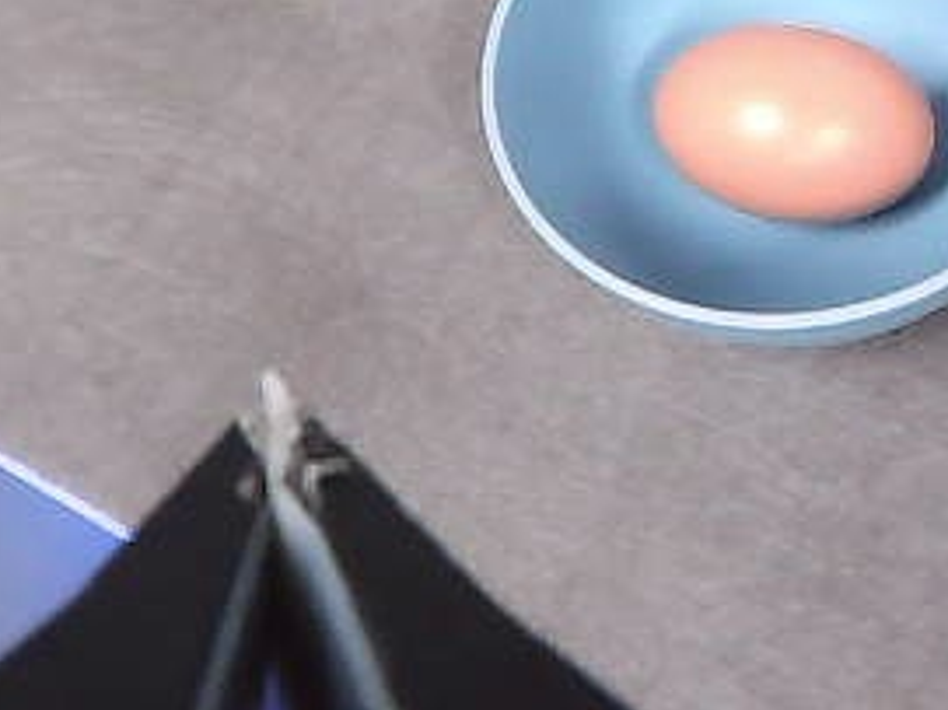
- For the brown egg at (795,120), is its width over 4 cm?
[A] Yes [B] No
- [A] Yes
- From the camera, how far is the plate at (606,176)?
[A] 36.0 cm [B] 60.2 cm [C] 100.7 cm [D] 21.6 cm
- [A] 36.0 cm
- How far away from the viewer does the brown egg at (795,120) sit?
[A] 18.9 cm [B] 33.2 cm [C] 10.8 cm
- [B] 33.2 cm
